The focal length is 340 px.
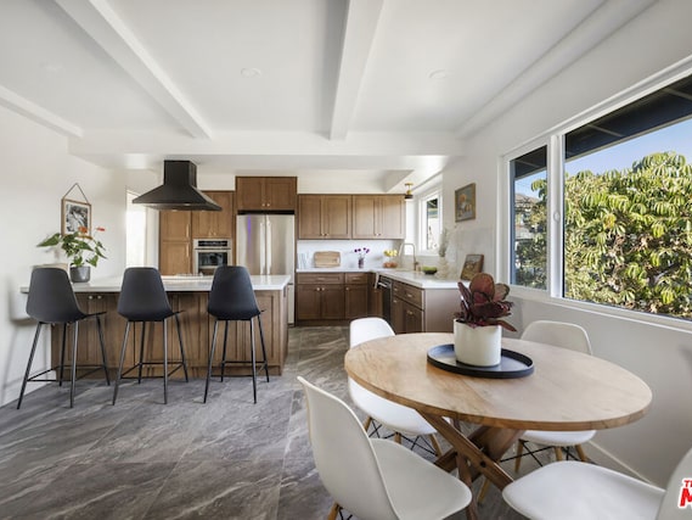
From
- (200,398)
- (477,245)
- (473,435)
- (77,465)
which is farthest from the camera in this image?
(477,245)

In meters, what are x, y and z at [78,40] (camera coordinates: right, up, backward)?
(-1.59, 1.30, -2.02)

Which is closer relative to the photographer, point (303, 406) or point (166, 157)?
point (303, 406)

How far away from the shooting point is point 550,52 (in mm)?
2111

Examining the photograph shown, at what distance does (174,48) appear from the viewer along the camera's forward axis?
2.09 metres

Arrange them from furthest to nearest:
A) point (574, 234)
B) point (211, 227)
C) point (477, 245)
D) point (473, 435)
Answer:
point (211, 227) → point (477, 245) → point (574, 234) → point (473, 435)

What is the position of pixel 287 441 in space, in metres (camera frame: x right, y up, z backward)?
(-0.37, -1.14, -2.14)

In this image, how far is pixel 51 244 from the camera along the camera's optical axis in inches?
121

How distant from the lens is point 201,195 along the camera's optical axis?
3.78m

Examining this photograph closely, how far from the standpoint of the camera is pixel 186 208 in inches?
157

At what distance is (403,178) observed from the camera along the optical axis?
198 inches

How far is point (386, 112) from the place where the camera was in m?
3.12

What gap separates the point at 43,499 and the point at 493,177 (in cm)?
372

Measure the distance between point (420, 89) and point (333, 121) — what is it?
0.80 meters

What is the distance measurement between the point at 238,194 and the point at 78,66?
3.29 metres

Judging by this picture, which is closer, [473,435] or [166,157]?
[473,435]

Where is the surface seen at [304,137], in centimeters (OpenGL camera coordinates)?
(-44, 130, -359)

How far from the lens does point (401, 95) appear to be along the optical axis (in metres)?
2.76

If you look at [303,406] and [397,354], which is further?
[303,406]

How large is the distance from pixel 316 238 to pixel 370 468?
523cm

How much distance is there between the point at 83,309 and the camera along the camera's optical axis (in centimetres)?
319

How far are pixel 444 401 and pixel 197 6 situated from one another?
2123mm

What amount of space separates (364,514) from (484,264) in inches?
108
